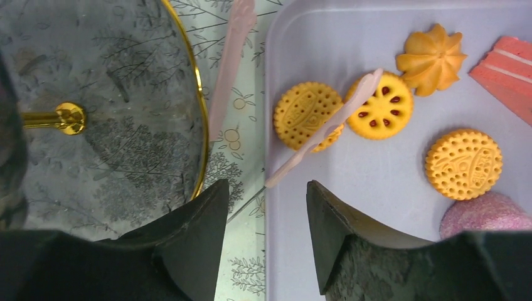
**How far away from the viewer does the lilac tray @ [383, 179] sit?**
The range from the camera to the lilac tray @ [383, 179] is 19.7 cm.

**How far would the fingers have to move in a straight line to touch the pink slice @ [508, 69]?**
The gap between the jaw tips and the pink slice @ [508, 69] is about 16.6 cm.

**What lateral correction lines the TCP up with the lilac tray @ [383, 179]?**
With respect to the gripper tips, the lateral displacement of the lilac tray @ [383, 179] is 8.4 cm right.

